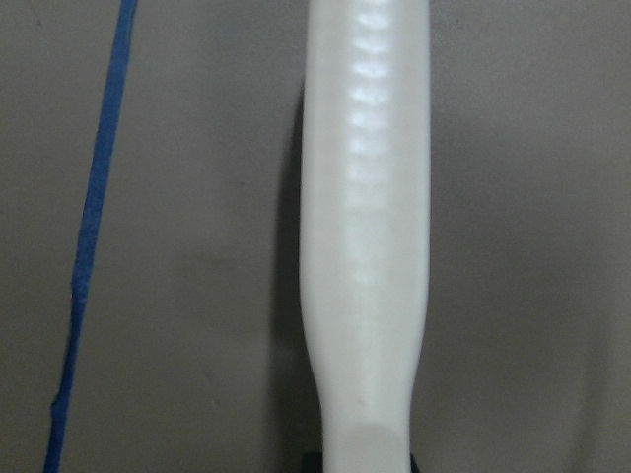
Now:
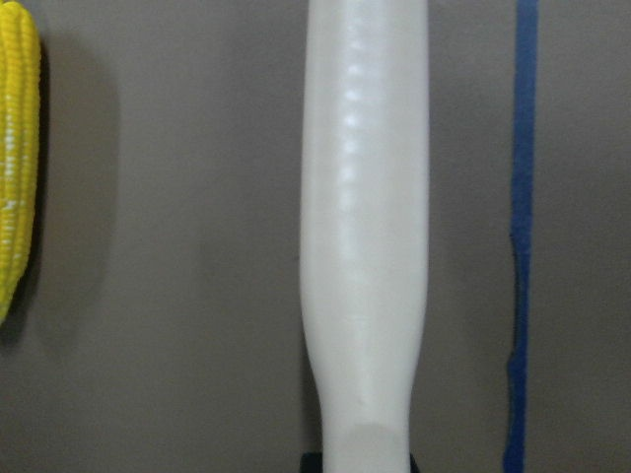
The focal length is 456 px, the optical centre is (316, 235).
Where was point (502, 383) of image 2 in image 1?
[46, 421]
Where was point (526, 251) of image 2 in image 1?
[84, 298]
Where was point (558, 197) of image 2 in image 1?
[118, 251]
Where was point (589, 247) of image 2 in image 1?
[138, 301]
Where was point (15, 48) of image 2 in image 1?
out of view
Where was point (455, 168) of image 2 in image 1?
[31, 210]
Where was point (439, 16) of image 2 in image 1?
[36, 61]
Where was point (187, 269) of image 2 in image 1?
out of view
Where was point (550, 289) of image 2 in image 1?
[100, 336]
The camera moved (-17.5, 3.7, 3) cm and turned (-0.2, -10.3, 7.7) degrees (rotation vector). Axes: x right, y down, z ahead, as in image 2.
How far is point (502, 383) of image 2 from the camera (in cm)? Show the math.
Same point in image 1: (46, 421)
Lens distortion: small
With the camera's turn undone = (46, 421) rotated by (0.2, 10.3, -7.7) degrees = (171, 431)
Disparity in x = 171 - 502 = -331 px
Pixels from centre = 171 - 316 = -145 px
Depth = (focal length × move right - pixels from centre × move ahead) / disparity = (456 × (-17.5) - (-145) × 3) / (-331) = (-7980 - (-435)) / (-331) = -7545 / (-331) = 22.8 cm
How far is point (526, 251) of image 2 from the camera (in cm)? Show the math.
Same point in image 1: (84, 298)
Lens distortion: small
With the camera's turn undone = (84, 298) rotated by (0.2, 10.3, -7.7) degrees = (189, 315)
Disparity in x = 189 - 526 = -337 px
Pixels from centre = 189 - 316 = -127 px
Depth = (focal length × move right - pixels from centre × move ahead) / disparity = (456 × (-17.5) - (-127) × 3) / (-337) = (-7980 - (-381)) / (-337) = -7599 / (-337) = 22.5 cm
